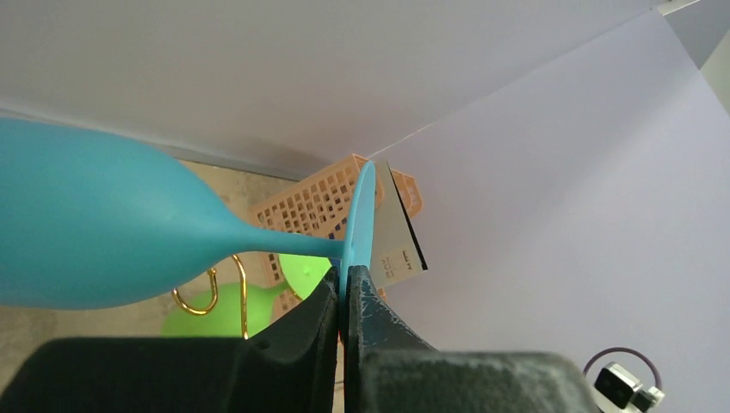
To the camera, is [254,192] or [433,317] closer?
[254,192]

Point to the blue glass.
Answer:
[104, 228]

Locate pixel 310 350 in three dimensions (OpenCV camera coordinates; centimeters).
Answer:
(-1.1, 2.7, 7.0)

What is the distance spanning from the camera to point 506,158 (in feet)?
3.087

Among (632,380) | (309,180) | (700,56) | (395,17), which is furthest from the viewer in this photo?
(700,56)

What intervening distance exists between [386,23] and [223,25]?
0.250 m

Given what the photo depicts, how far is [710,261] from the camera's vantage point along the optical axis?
74.2cm

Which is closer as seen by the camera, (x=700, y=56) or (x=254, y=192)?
(x=254, y=192)

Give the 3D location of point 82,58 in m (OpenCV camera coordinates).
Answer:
(-0.353, -0.185, 0.448)

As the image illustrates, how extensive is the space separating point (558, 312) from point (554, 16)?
0.648 meters

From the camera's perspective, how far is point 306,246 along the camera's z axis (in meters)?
0.154

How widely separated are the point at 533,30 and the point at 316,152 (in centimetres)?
55.7

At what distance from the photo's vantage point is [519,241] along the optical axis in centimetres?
91.7

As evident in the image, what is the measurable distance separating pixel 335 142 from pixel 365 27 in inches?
14.86

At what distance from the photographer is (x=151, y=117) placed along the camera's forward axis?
1.946 ft

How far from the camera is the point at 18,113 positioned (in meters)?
0.483

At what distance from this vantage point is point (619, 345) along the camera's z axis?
0.808 m

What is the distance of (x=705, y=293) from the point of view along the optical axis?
743mm
